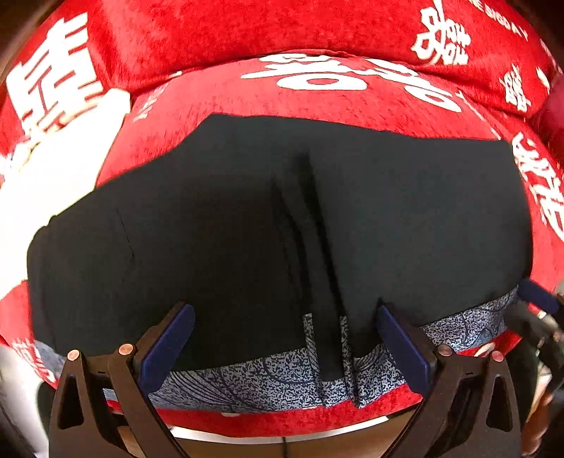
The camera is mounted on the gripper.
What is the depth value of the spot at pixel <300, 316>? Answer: 11.4 cm from the camera.
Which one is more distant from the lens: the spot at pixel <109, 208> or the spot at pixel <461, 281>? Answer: It's the spot at pixel <109, 208>.
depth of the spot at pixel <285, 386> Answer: 10.6 cm.
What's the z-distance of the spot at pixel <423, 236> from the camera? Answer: 12.2 cm from the camera.
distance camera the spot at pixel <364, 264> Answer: It's about 11.8 cm away.
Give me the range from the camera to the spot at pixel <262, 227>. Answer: That's 12.8 cm.
